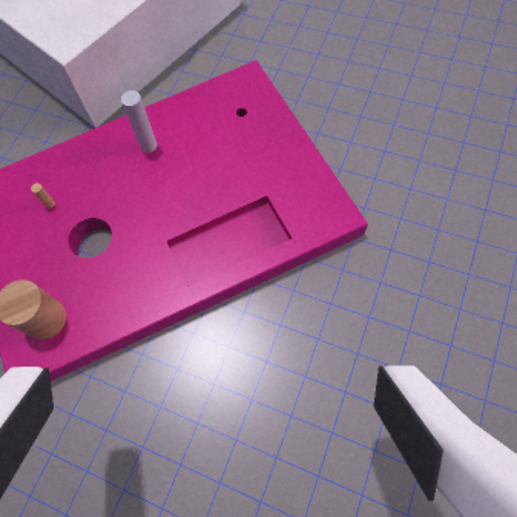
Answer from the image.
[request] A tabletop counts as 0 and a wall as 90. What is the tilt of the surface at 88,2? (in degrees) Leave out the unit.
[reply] 0
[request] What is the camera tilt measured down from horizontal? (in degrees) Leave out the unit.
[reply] 66
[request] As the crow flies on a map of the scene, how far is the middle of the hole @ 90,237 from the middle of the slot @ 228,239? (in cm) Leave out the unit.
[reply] 6
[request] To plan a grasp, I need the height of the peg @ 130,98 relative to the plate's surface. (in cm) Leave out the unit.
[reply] 3
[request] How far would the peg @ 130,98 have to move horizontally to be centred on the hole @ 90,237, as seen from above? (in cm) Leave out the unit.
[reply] 5
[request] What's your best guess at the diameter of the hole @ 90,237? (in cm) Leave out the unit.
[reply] 2
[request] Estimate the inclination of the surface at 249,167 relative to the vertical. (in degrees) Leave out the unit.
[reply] 90
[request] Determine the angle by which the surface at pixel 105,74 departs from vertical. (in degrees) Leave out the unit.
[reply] 0
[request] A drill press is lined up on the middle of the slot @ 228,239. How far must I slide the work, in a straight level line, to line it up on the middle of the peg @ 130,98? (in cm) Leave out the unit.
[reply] 6
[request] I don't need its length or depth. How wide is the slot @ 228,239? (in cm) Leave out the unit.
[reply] 2
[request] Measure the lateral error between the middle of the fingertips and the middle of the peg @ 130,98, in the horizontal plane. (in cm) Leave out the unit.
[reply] 12
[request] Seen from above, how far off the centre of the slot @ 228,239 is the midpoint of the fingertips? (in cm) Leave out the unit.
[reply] 7
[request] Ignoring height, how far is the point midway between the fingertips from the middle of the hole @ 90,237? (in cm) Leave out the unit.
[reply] 9
